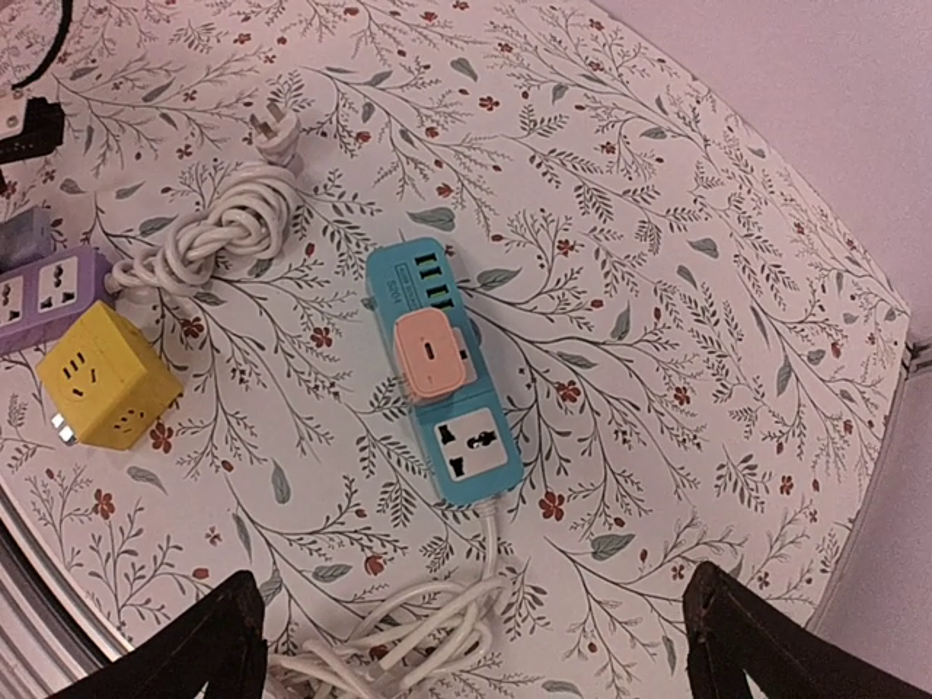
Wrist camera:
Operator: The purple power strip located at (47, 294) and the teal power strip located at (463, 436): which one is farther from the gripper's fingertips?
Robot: The purple power strip
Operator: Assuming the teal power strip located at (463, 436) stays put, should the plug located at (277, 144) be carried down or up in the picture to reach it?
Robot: Down
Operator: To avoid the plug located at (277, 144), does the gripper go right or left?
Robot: Right
